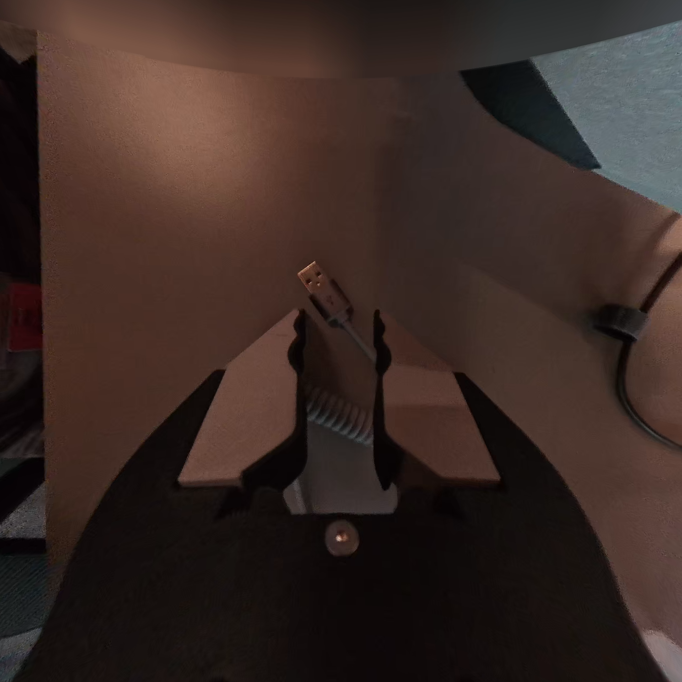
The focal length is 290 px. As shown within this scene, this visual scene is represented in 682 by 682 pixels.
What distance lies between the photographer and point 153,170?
13.9 cm

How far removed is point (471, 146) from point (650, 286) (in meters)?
0.135

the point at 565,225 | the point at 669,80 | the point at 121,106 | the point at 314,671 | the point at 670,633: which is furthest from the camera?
the point at 670,633

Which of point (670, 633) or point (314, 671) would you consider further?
point (670, 633)

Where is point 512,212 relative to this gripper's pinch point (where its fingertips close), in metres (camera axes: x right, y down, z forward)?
(0.094, -0.056, 0.003)

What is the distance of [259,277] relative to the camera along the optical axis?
151mm

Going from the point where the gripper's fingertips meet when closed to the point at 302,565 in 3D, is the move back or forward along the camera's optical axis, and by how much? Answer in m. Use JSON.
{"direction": "back", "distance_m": 0.106}

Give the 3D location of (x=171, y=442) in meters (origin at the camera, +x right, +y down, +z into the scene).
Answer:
(-0.042, 0.025, 0.070)

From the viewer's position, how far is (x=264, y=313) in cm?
15.4

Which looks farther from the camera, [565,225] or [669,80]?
[565,225]

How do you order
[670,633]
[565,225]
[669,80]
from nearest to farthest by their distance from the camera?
1. [669,80]
2. [565,225]
3. [670,633]

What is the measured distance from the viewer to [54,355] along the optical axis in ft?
0.484

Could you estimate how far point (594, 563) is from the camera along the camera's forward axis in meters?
0.050

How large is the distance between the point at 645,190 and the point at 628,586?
26.5 cm

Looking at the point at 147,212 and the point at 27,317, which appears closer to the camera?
the point at 147,212

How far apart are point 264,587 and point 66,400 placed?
0.172 m

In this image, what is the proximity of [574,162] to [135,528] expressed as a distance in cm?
14.8

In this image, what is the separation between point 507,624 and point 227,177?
0.178 m

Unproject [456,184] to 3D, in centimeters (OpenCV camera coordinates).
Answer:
(6.1, -8.3, 15.2)

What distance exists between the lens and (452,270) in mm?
158

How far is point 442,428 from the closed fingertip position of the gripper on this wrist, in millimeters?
90

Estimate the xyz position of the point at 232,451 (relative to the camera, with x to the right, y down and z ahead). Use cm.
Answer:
(-2.6, 2.6, 6.8)

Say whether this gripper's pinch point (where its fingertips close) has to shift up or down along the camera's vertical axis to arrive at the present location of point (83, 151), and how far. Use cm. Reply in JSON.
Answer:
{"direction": "up", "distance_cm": 7.5}

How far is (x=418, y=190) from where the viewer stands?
0.151m

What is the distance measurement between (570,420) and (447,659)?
0.621 ft

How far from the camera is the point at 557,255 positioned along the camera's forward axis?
161mm

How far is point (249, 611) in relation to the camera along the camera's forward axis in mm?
42
